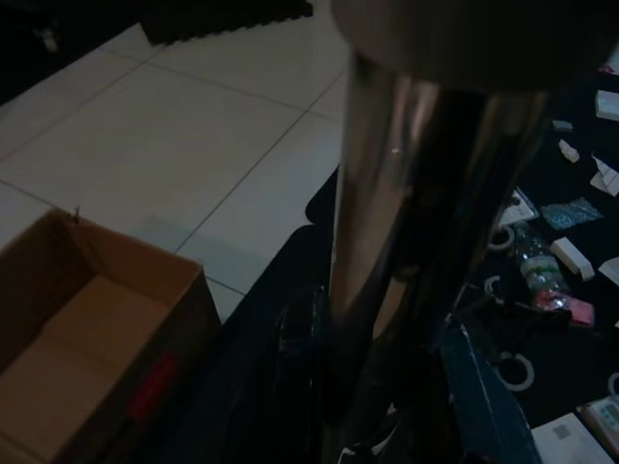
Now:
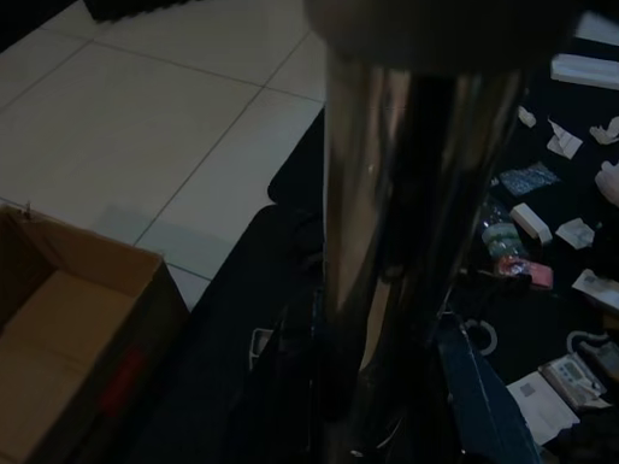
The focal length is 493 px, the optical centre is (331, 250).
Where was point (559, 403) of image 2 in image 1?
[596, 448]
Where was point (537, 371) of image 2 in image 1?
[574, 412]
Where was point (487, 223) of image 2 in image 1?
[526, 255]
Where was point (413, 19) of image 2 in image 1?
on the gripper
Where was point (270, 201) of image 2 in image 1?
[307, 222]
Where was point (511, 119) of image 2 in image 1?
on the gripper
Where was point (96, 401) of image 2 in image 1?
[126, 406]
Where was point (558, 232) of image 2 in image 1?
[601, 268]
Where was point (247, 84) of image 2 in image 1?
[291, 108]
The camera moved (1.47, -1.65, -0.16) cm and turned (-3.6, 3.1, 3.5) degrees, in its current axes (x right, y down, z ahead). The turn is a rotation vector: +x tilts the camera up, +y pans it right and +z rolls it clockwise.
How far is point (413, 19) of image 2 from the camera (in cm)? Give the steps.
In image 1: it moves with the camera, so can't triangulate
Depth: about 5.0 cm
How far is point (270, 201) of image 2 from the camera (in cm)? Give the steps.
In image 1: (307, 222)
Lens distortion: small
With the camera's turn undone = (307, 222) rotated by (3.6, -3.1, -3.5) degrees = (277, 193)
Shift in y = 193 - 201 = -8 px, too small to triangulate
Depth: about 96.3 cm
